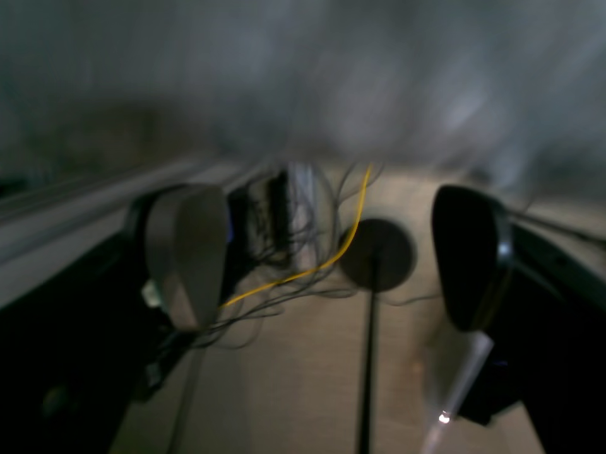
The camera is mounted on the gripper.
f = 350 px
How far apart are pixel 208,92 and pixel 325,84 in real space, point to point, in centimeters?
=> about 4.3 centimeters
From the viewpoint of this shot, is pixel 208,92 under 30 centimeters away?
=> yep
Give the depth of pixel 504,66 relative to the camera. Report lengths in centimeters.
=> about 10.5 centimeters
how far away is pixel 24,89 from the camera in this shot
Report lengths in centimeters.
=> about 14.4 centimeters
Pixel 367,58 is how far from the camera, in centimeters?
=> about 11.3 centimeters
I want to know how far pixel 325,84 is from the camera. Report lengths in centimeters.
=> about 12.0 centimeters
6 centimeters — is pixel 319,25 closer than that to the camera?
=> nope
